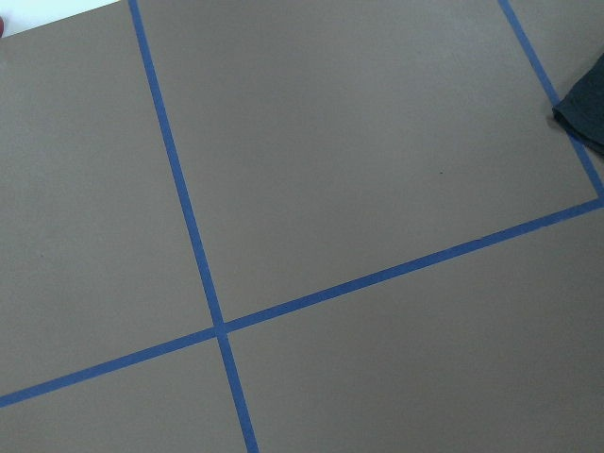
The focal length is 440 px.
- the spot at (495,388) depth: 40.0 centimeters
- depth to the spot at (369,201): 44.6 centimeters
- viewer distance to the spot at (176,63): 49.1 centimeters
- less depth (the spot at (93,429) vs the spot at (581,45)): the spot at (93,429)
- the spot at (84,386) depth (from camera): 41.6 centimeters
- estimated 3D distance, the spot at (581,45) to the spot at (495,388): 37.6 centimeters
- viewer distance to the spot at (288,181): 45.4 centimeters
